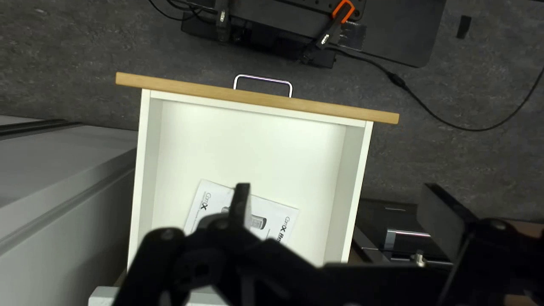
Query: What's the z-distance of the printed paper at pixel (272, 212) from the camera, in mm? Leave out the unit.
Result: 654
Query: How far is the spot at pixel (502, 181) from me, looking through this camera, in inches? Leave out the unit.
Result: 61.7
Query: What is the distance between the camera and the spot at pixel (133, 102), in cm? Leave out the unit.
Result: 131.1
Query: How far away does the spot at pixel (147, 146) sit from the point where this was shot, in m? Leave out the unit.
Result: 0.528
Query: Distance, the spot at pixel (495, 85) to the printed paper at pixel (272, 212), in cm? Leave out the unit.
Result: 140.9
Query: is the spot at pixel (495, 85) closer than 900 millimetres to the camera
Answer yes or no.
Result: No
